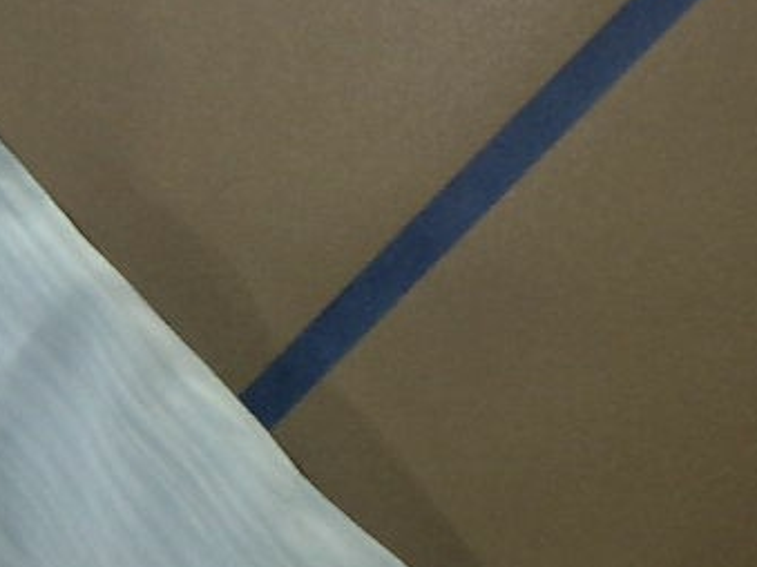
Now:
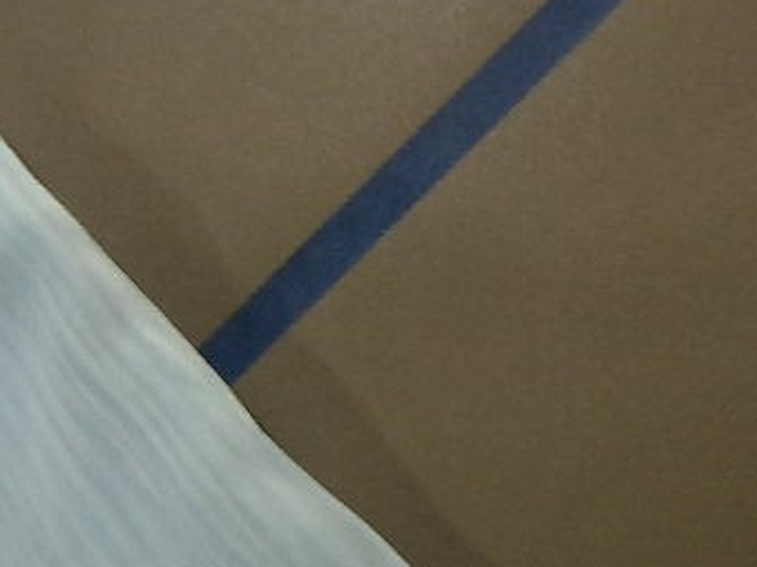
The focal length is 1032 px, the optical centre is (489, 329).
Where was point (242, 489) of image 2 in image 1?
[283, 529]
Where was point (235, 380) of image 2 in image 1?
[274, 426]
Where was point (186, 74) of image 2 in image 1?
[224, 140]
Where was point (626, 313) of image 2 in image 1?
[637, 361]
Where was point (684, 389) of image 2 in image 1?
[692, 431]
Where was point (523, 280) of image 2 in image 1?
[541, 330]
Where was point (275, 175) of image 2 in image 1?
[309, 234]
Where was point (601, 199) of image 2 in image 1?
[612, 255]
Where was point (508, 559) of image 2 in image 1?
out of view
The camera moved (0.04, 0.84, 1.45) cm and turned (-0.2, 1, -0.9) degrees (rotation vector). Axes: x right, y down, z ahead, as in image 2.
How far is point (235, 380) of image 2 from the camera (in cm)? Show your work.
In image 1: (274, 426)
Lens distortion: small
With the camera's turn undone = (274, 426) rotated by (0.2, -1, 0.9) degrees = (254, 419)
Shift in y = 419 - 380 = 39 px
Pixels from centre = 419 - 329 = 90 px
Depth = (focal length × move down - pixels from centre × move ahead) / shift = (1032 × 0.84 - 90 × 1.45) / 39 = (866.88 - 130.5) / 39 = 736.38 / 39 = 18.9 cm
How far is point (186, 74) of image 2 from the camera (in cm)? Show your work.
In image 1: (224, 140)
Lens distortion: small
With the camera's turn undone = (224, 140) rotated by (0.2, -1, 0.9) degrees = (208, 131)
Shift in y = 131 - 74 = 57 px
Pixels from centre = 131 - 329 = -198 px
Depth = (focal length × move down - pixels from centre × move ahead) / shift = (1032 × 0.84 - (-198) × 1.45) / 57 = (866.88 - (-287.1)) / 57 = 1153.98 / 57 = 20.2 cm
